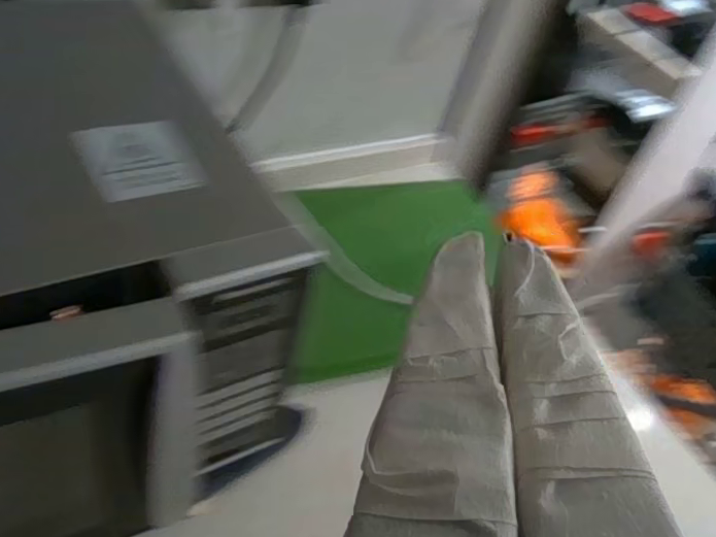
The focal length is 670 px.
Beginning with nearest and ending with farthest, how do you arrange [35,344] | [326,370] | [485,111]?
1. [35,344]
2. [326,370]
3. [485,111]

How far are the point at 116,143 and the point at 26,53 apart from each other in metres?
0.142

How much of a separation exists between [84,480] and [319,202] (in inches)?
21.30

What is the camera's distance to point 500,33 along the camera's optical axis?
935mm

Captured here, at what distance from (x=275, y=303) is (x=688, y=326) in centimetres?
96.1

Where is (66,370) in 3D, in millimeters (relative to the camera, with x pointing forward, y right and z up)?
(382, -160, -57)

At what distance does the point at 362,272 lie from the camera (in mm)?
861

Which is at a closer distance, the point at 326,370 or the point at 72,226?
the point at 72,226

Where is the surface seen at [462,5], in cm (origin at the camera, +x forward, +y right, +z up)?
(87.2, 13.8, 34.4)

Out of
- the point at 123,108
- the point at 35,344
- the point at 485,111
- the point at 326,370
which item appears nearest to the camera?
the point at 35,344

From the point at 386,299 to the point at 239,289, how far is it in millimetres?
410

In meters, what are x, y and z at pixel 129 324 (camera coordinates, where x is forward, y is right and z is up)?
(0.404, -0.133, -0.033)

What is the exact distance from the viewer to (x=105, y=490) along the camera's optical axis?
49.2 cm

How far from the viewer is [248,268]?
0.450 metres

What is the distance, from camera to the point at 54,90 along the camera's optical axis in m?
0.555

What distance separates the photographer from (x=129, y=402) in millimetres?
424

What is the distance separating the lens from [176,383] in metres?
0.425

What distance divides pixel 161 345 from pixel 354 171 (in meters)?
0.644

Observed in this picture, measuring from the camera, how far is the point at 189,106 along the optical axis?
573 mm

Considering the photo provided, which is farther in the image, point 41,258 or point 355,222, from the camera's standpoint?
point 355,222

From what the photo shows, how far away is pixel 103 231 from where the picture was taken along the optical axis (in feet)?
1.493

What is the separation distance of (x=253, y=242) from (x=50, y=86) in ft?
0.765

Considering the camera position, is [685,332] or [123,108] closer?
[123,108]
